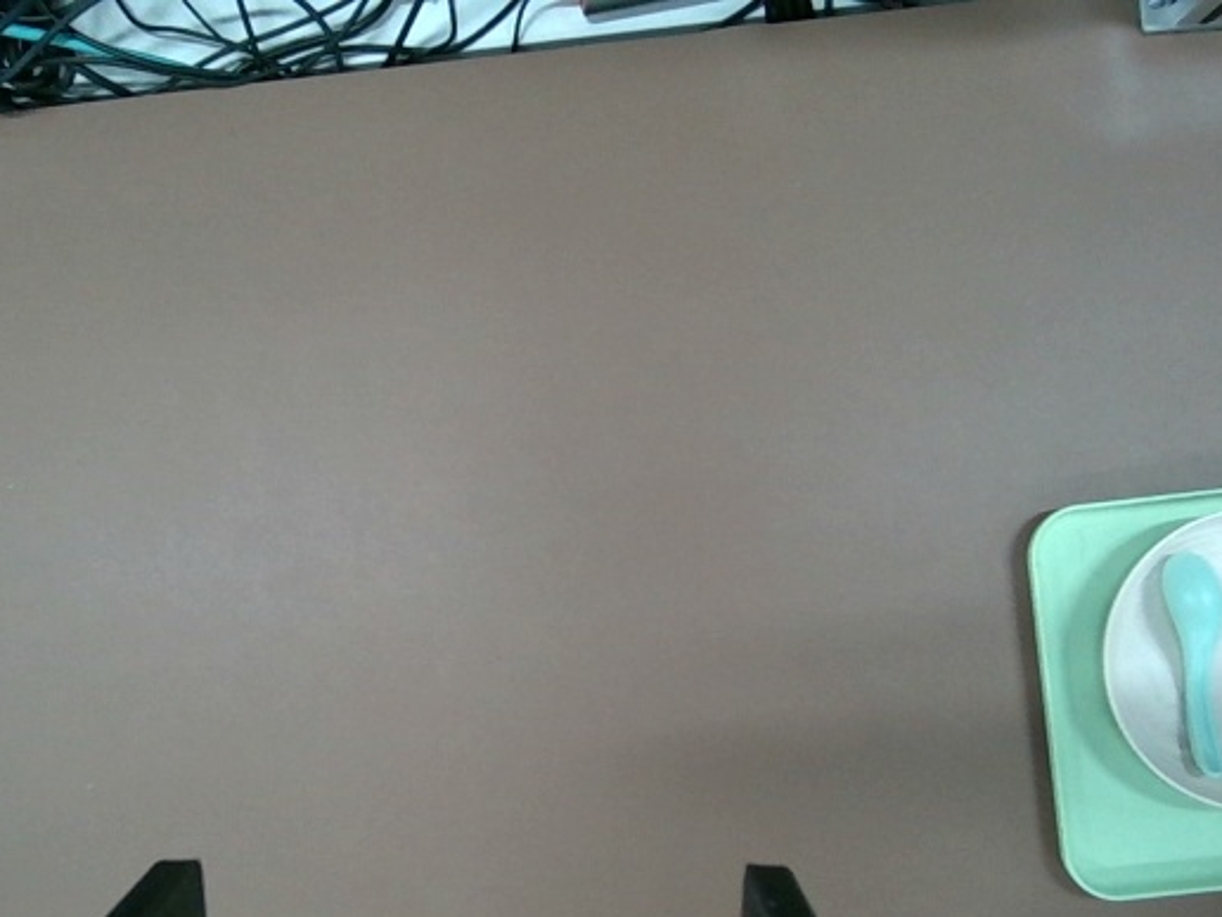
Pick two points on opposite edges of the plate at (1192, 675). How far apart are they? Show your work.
Actual size ≈ 18.1 cm
Endpoints: (1192, 522), (1192, 794)
Size in pixels = 794 − 522 = 272 px
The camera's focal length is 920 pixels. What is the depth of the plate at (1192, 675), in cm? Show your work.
Depth = focal length × actual size ÷ size in pixels = 920 × 18.1 ÷ 272 = 61.2 cm
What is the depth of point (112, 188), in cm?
64.0
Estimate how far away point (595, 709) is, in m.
0.632
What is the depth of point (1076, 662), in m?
0.615
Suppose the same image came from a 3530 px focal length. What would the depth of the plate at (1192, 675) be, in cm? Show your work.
Depth = focal length × actual size ÷ size in pixels = 3530 × 18.1 ÷ 272 = 234.9 cm
